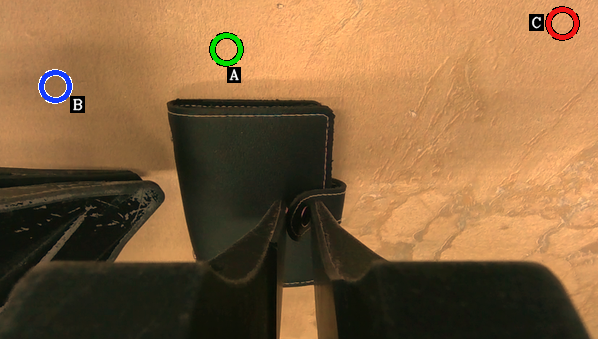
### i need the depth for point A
143 mm

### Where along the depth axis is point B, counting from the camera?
152 mm

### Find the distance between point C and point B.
235 mm

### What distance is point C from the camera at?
137 mm

